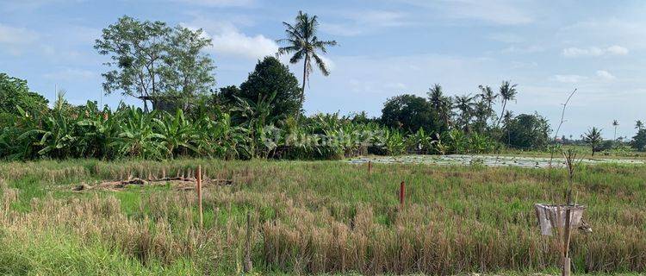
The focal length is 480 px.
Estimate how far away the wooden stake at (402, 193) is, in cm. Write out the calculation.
Edges: (402, 180), (402, 206)
Actual size ~ 39.2 cm
Size in the image = 206 - 180 = 26 px
Distance from the camera = focal length * actual size / size in the image = 480 * 39.2 / 26 = 723.7 cm
